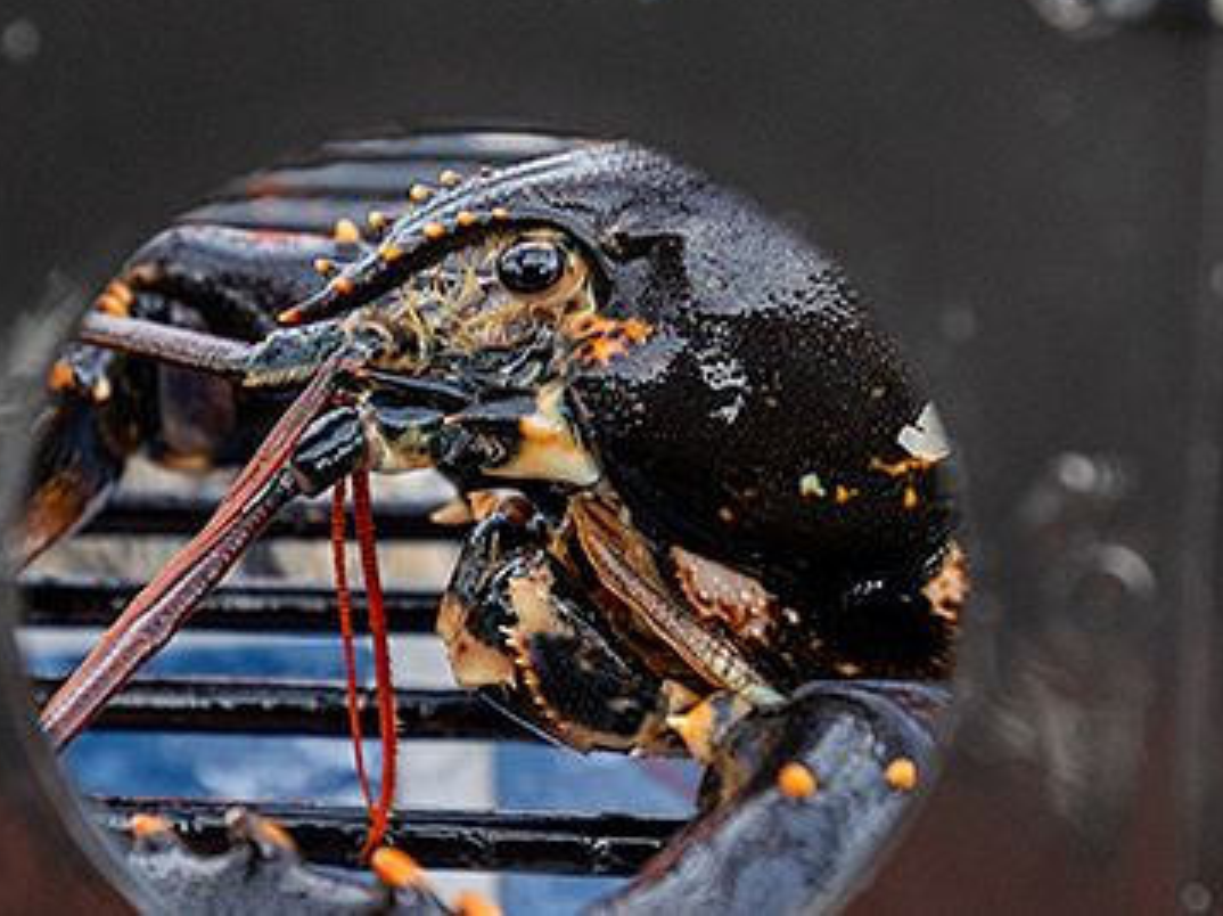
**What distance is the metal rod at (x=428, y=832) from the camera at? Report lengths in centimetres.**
28.9 cm

